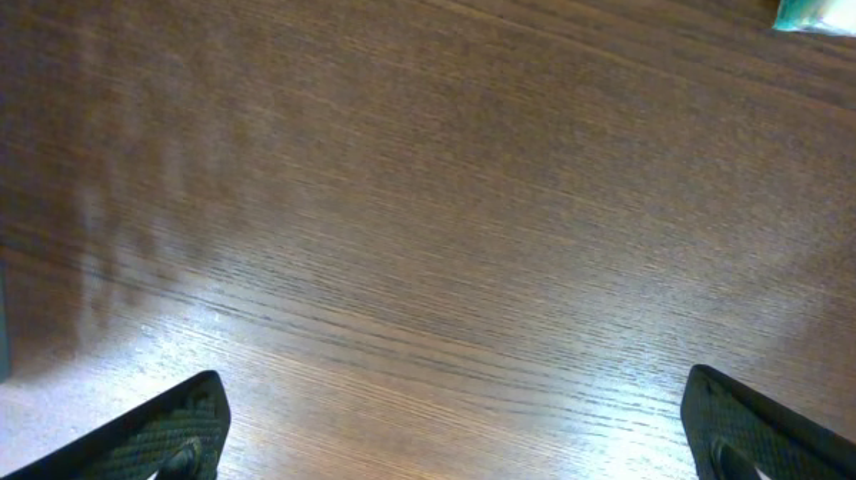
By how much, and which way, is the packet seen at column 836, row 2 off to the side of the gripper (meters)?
right: 0.103 metres
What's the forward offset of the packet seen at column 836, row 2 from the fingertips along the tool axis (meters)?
0.069 metres
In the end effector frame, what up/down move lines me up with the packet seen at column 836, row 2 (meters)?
up: 0.073 metres
